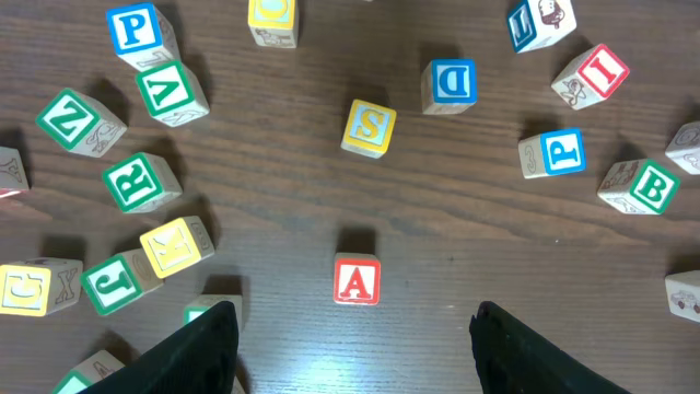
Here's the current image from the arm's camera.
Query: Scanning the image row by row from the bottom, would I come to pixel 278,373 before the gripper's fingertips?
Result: yes
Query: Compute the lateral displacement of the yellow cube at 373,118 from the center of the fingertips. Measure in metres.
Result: 0.014 to the right
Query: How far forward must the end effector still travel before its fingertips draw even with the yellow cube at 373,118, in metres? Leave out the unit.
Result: 0.162
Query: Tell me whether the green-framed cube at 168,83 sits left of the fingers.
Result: yes
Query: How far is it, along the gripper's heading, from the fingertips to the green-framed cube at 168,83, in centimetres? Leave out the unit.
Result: 16.3
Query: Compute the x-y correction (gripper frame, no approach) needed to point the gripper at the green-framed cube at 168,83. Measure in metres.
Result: 0.117 to the left / 0.038 up
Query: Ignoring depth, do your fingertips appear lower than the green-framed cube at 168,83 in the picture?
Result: yes
